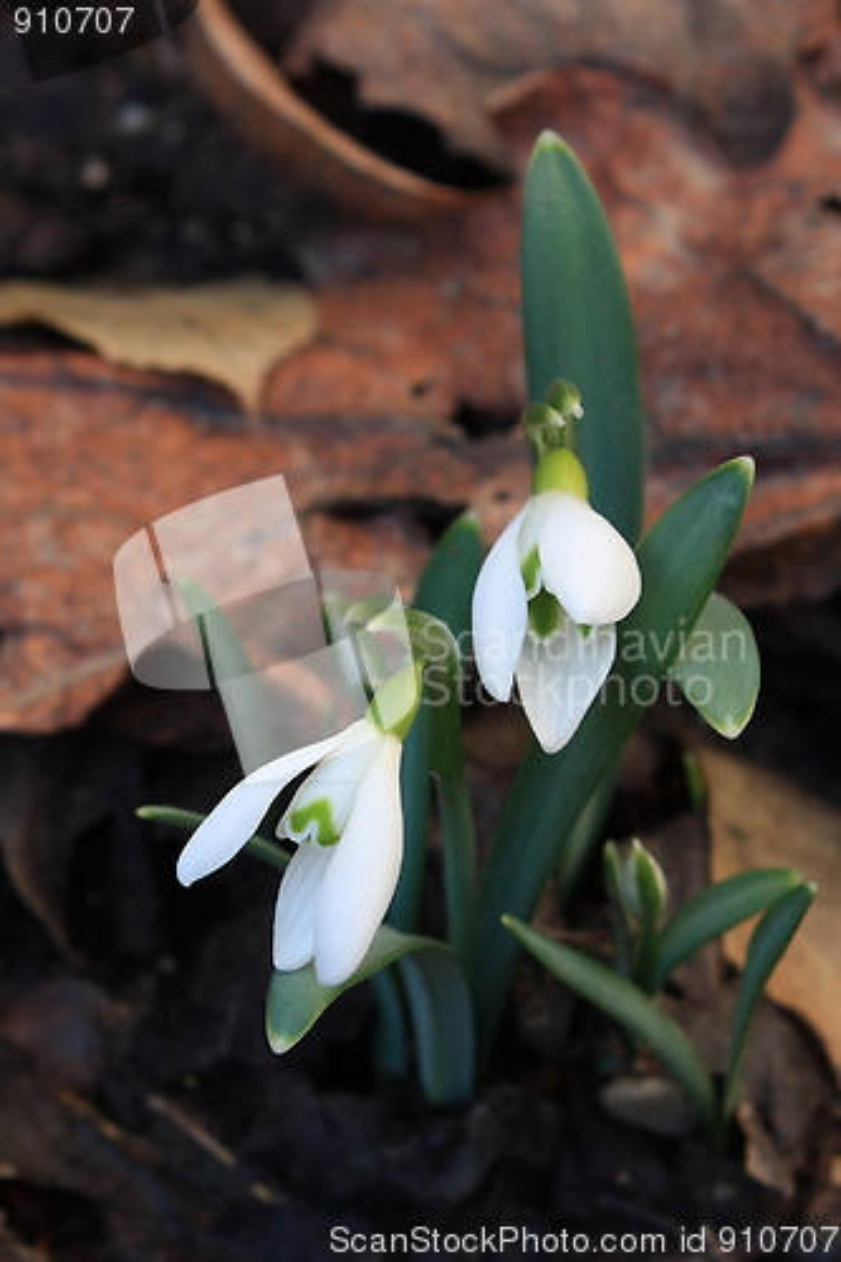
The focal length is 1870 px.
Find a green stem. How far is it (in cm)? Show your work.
Location: (455, 811)
Opposite edges: (453, 642), (468, 978)
Span in the image = √((468 − 453)² + (978 − 642)²) = 336 px
Actual span ≈ 4.3 cm
Distance from the camera = focal length × actual span / span in the image = 1870 × 4.3 / 336 = 23.9 cm
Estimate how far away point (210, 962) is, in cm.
29.2
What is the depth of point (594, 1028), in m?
0.279
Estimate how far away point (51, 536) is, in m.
0.307
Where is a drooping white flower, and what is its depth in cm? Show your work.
Location: (554, 604)
Opposite edges: (544, 748), (569, 453)
Span in the image = √((569 − 544)² + (748 − 453)²) = 296 px
Actual span ≈ 3.4 cm
Distance from the camera = focal length × actual span / span in the image = 1870 × 3.4 / 296 = 21.5 cm
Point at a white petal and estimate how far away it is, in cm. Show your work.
Location: (362, 872)
Opposite edges: (329, 985), (395, 738)
Span in the image = √((395 − 329)² + (985 − 738)²) = 256 px
Actual span ≈ 2.7 cm
Distance from the camera = focal length × actual span / span in the image = 1870 × 2.7 / 256 = 19.7 cm
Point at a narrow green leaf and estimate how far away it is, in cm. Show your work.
Location: (609, 718)
Opposite edges: (483, 1046), (736, 460)
Span in the image = √((736 − 483)² + (1046 − 460)²) = 638 px
Actual span ≈ 8.0 cm
Distance from the camera = focal length × actual span / span in the image = 1870 × 8.0 / 638 = 23.4 cm
